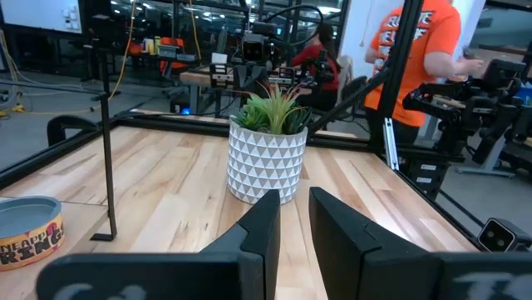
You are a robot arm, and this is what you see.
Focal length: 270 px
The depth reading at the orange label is 223 mm.
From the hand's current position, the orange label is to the left.
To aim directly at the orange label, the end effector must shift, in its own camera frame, down.
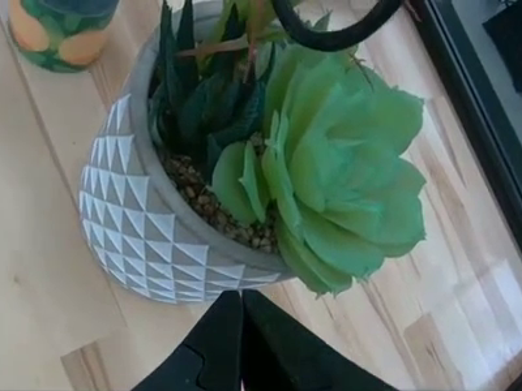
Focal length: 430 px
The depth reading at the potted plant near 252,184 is 142 mm.
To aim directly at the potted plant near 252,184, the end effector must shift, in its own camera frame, up.
